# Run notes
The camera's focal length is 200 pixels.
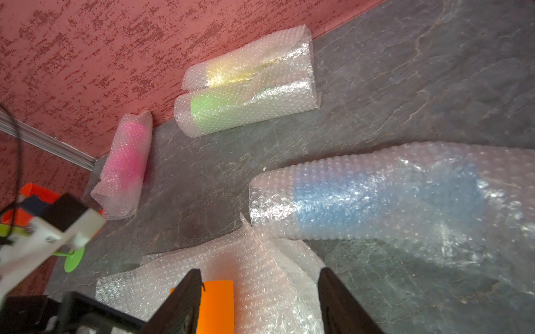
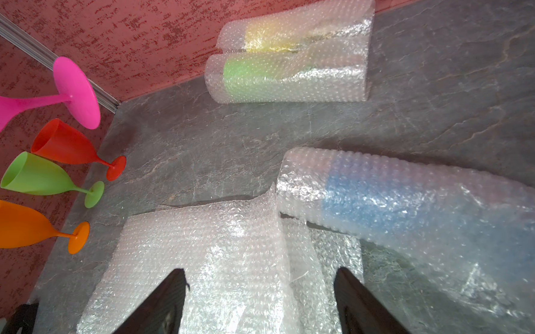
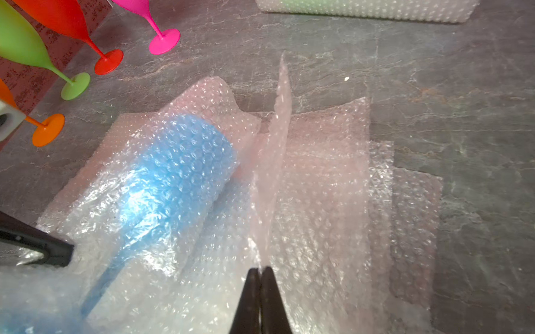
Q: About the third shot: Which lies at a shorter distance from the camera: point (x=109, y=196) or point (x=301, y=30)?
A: Point (x=109, y=196), it seems.
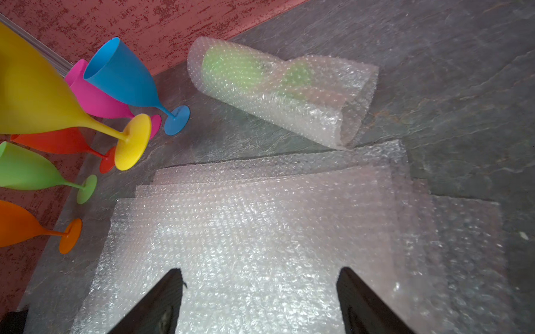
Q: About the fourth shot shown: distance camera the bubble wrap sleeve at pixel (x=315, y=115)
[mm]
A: Maybe 217 mm.
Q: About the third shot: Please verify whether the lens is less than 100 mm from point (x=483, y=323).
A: no
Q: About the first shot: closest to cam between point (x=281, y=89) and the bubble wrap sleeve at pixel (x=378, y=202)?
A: That would be the bubble wrap sleeve at pixel (x=378, y=202).
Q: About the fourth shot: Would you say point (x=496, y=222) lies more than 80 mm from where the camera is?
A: yes
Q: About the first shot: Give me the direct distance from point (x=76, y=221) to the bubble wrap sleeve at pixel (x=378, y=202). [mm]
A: About 298 mm apart.
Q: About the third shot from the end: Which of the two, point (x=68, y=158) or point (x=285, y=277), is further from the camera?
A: Point (x=68, y=158) is farther.
